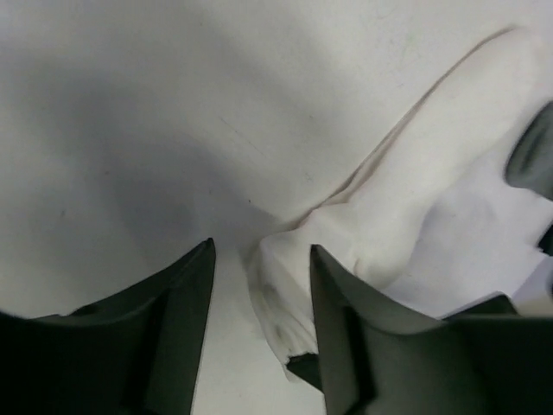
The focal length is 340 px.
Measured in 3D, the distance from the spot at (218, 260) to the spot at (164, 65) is 9.5 centimeters.
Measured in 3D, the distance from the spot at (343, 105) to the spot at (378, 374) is 13.4 centimeters.
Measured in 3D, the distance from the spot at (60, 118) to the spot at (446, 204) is 27.8 centimeters.
